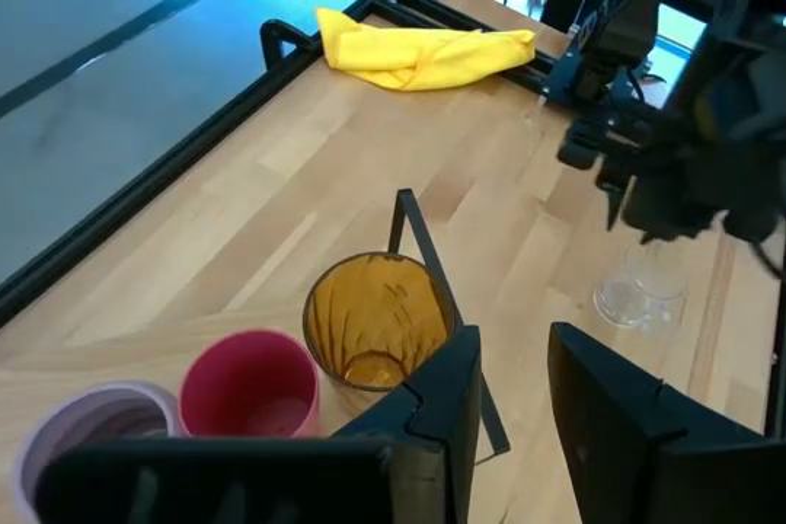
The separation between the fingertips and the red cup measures 29.0 centimeters.
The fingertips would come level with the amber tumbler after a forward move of 23.7 centimeters.
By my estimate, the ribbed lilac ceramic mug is 29.9 centimeters from the camera.
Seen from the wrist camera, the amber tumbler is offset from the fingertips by 7.6 centimeters to the left.
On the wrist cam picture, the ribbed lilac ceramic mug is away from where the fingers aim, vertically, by 13.3 centimeters down.
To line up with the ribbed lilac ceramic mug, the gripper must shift left.
